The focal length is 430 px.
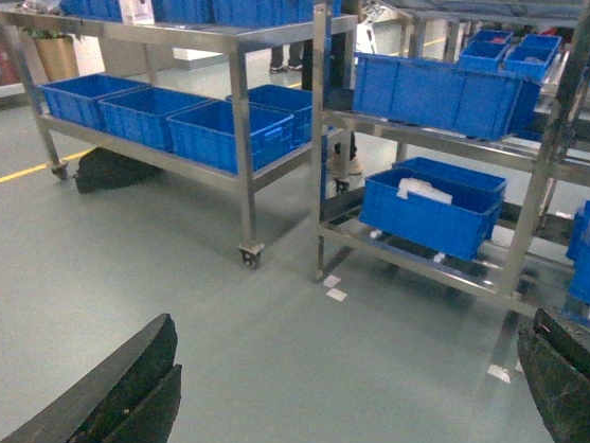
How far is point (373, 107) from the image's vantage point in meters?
1.258

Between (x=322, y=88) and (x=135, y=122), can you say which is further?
(x=135, y=122)

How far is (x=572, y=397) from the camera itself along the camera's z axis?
8.2 centimetres

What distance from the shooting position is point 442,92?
112.6cm

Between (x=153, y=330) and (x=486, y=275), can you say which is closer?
(x=153, y=330)

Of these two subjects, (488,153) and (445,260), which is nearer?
(488,153)

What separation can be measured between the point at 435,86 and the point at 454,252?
0.529m

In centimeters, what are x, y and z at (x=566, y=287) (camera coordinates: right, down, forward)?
(99.6, 24.5, 152.1)

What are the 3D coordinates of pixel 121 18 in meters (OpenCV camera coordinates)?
(-0.702, -0.823, 1.766)

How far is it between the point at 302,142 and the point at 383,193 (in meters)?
0.537

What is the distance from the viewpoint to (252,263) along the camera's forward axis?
1717mm

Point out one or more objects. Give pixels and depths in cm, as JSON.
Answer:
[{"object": "shelf", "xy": [540, 171], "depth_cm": 98.6}]

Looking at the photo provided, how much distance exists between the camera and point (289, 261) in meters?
1.783

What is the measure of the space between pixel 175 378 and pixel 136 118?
189.7 cm

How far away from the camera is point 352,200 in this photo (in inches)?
67.49

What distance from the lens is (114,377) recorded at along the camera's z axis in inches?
3.05

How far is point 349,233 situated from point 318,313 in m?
0.305

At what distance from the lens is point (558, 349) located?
3.40 inches
